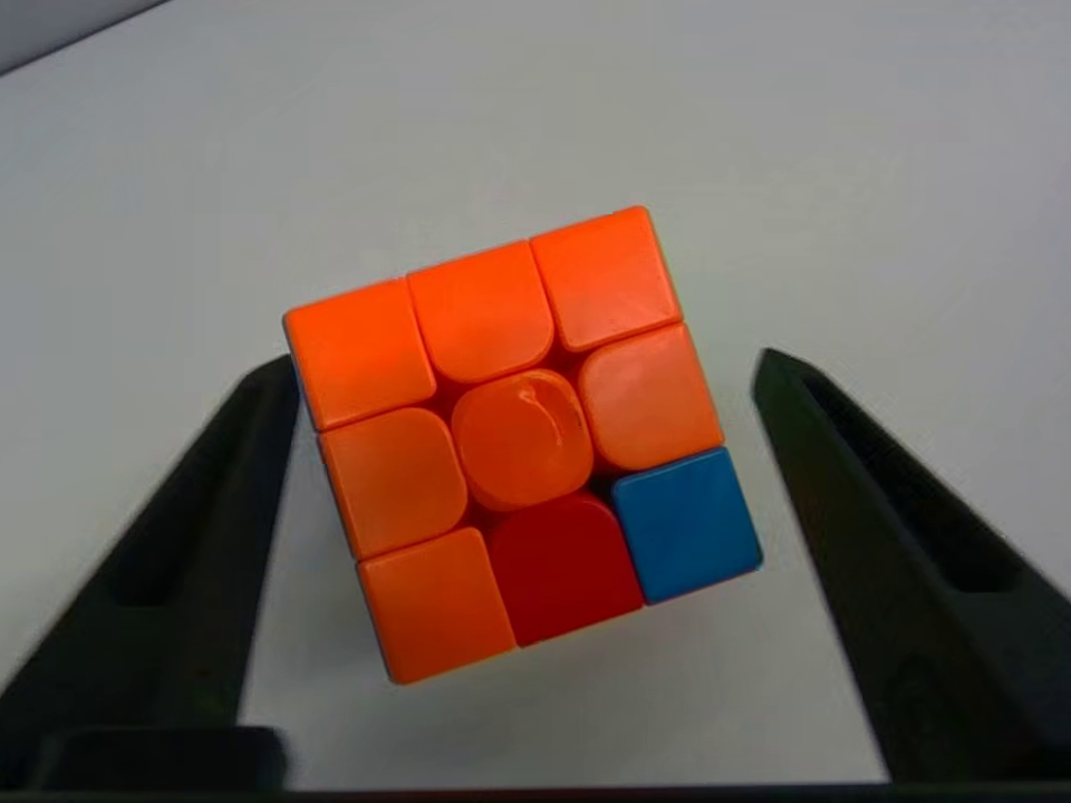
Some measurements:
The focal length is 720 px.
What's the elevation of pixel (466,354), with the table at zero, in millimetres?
62mm

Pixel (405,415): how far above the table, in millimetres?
63mm

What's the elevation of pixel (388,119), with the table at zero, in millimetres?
0mm

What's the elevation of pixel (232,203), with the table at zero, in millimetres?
0mm

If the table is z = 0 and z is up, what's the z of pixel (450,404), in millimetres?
61mm

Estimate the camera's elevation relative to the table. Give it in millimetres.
165mm

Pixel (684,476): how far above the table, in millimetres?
63mm

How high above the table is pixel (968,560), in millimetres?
85mm

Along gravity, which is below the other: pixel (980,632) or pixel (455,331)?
pixel (455,331)

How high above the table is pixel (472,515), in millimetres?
61mm

